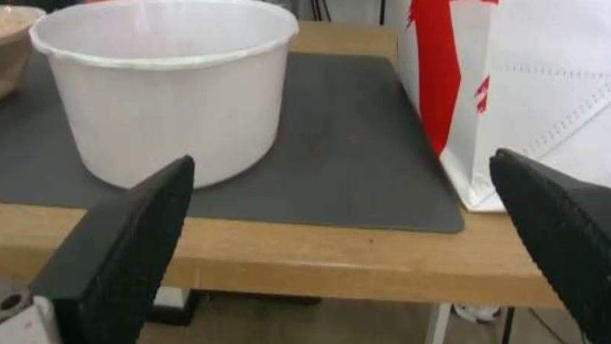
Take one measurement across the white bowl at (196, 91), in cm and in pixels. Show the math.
Real size ≈ 17.8 cm
Edges: (59, 91), (281, 91)
Size in the image = 281 - 59 = 222 px
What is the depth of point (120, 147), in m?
0.284
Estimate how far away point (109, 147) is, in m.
0.287
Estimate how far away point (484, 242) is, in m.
0.282
